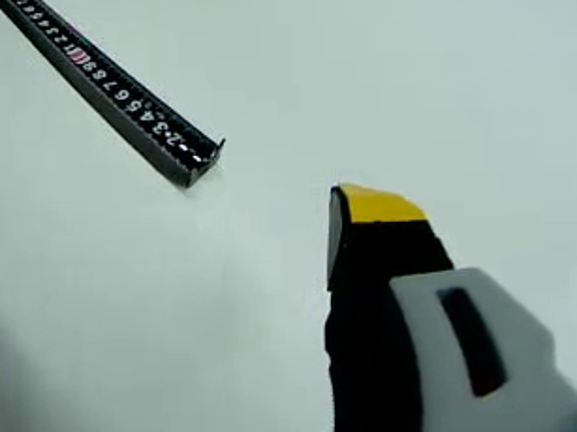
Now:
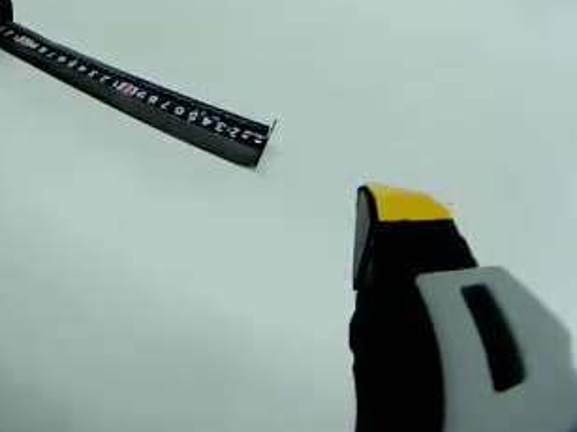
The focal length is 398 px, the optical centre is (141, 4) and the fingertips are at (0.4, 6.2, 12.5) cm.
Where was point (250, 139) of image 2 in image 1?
[189, 154]
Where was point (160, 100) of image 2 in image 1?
[107, 78]
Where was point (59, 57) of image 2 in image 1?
[28, 6]
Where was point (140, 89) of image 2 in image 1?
[91, 59]
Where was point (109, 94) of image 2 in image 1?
[59, 58]
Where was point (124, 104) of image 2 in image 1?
[70, 73]
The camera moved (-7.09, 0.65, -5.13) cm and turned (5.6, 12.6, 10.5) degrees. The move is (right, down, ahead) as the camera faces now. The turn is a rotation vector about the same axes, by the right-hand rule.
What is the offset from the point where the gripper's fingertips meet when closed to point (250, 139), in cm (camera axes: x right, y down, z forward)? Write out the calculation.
Match in image 1: (189, 154)
Lens distortion: large, but it has little effect on this depth
With the camera's turn undone = (189, 154) rotated by (-5.6, -12.6, -10.5) degrees = (133, 195)
Shift in x = 133 − 250 = -117 px
Pixels from centre = 133 − 141 = -8 px
Depth = (focal length × move right − pixels from centre × move ahead) ÷ shift = (398 × (-7.09) − (-8) × (-5.13)) ÷ (-117) = (-2821.82 − 41.04) ÷ (-117) = -2862.86 ÷ (-117) = 24.5 cm
Right of the camera ≈ 7.2 cm
Down from the camera ≈ 8.9 cm
From the fingertips = (right, down, depth) − fingertips = (7.2, 8.9, 24.5) − (0.4, 6.2, 12.5) = (6.8, 2.7, 12.0) cm
If I closed now, would that point be between the fingertips? no
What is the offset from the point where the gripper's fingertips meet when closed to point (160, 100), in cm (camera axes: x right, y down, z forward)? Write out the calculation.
Match in image 1: (107, 78)
Lens distortion: small
With the camera's turn undone = (107, 78) rotated by (-5.6, -12.6, -10.5) degrees = (33, 137)
Shift in x = 33 − 160 = -127 px
Pixels from centre = 33 − 141 = -108 px
Depth = (focal length × move right − pixels from centre × move ahead) ÷ shift = (398 × (-7.09) − (-108) × (-5.13)) ÷ (-127) = (-2821.82 − 554.04) ÷ (-127) = -3375.86 ÷ (-127) = 26.6 cm
Right of the camera = (x − centre x) × depth ÷ focal length = (160 − 141) × 26.6 ÷ 398 = 1.3 cm
Down from the camera = (y − centre y) × depth ÷ focal length = (100 − 4) × 26.6 ÷ 398 = 6.4 cm
From the fingertips = (right, down, depth) − fingertips = (1.3, 6.4, 26.6) − (0.4, 6.2, 12.5) = (0.9, 0.2, 14.1) cm
If I closed now, would that point be between the fingertips? no
